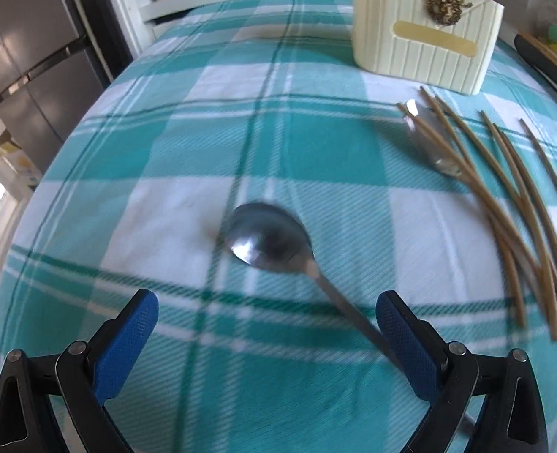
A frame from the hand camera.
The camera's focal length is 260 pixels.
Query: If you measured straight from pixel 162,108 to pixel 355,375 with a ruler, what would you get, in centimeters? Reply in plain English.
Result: ~26.7 centimetres
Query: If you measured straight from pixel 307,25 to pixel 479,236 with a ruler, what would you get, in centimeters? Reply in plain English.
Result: ~39.1 centimetres
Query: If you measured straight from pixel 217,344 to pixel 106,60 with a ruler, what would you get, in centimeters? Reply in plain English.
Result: ~84.2 centimetres
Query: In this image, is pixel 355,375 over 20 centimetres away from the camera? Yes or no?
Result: No.
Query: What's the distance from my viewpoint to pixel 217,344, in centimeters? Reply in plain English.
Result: Estimated at 11.5 centimetres.
